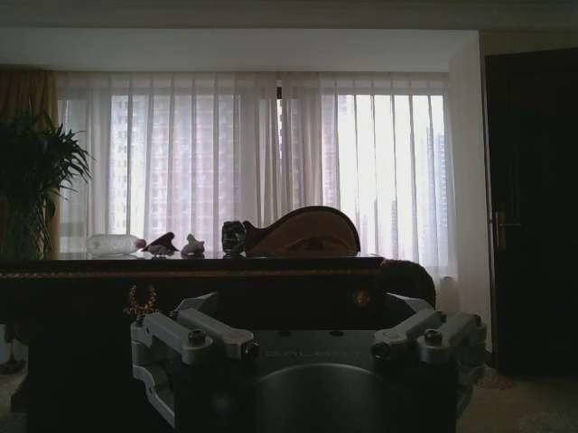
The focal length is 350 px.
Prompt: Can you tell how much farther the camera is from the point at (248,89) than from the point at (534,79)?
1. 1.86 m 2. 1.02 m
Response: 2

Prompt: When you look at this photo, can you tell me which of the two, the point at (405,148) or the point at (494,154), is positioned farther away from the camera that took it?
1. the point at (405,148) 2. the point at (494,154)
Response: 1

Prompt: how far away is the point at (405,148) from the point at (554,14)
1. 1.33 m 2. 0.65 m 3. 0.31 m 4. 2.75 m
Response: 1

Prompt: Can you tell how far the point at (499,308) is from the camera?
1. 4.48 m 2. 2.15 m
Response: 2

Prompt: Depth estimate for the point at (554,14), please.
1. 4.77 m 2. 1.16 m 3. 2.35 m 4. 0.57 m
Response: 3

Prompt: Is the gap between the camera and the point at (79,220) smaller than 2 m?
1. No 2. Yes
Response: 1

